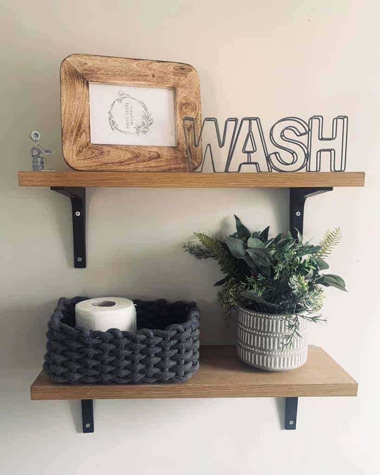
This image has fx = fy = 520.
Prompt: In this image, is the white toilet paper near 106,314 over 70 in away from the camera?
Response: No.

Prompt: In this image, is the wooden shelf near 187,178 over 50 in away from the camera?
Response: No.

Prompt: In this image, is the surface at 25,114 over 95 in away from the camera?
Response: No.

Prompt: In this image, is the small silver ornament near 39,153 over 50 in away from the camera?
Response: No.

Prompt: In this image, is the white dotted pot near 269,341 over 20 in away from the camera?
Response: Yes.

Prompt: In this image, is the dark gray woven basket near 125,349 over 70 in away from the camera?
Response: No.

